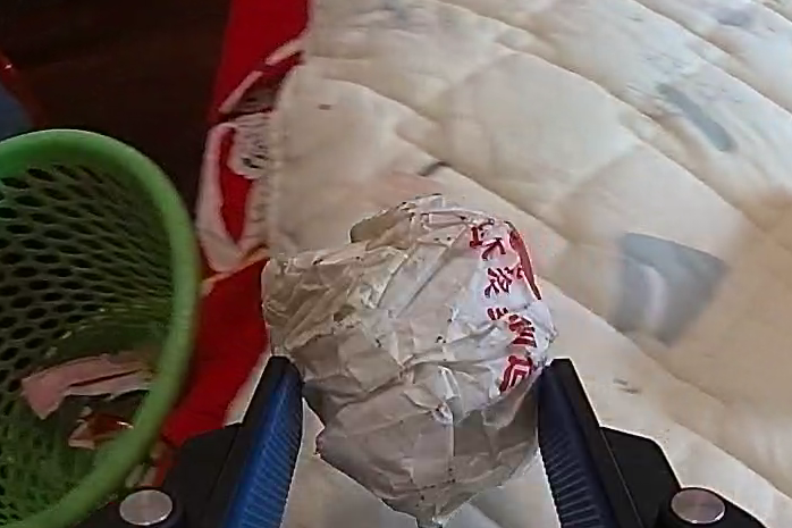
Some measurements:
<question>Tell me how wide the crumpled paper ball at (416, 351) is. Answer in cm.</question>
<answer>~4.5 centimetres</answer>
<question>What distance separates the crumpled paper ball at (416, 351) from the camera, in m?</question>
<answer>~0.111 metres</answer>
